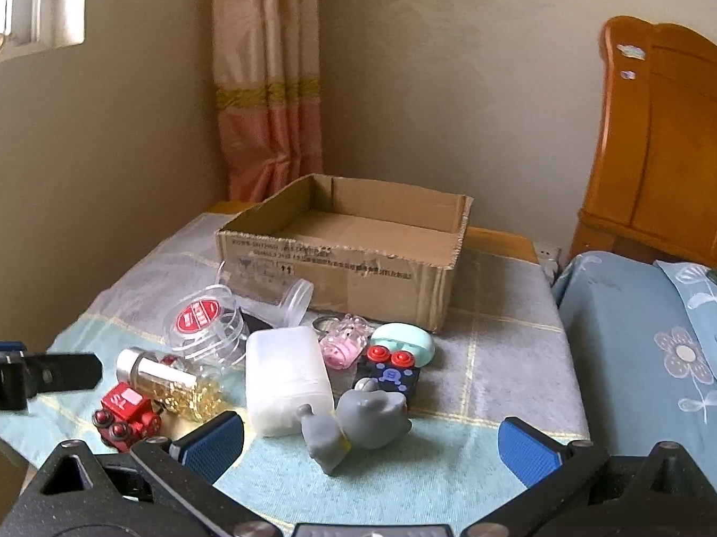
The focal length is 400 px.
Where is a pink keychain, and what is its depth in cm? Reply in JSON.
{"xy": [344, 341], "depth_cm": 34.9}
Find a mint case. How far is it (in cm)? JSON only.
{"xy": [405, 344], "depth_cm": 35.6}
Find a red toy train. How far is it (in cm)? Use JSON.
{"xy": [125, 418], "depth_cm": 25.6}
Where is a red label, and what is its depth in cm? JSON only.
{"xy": [205, 322], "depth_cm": 32.3}
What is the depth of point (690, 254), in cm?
72.8
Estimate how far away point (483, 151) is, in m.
0.977
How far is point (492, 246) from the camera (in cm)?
57.5
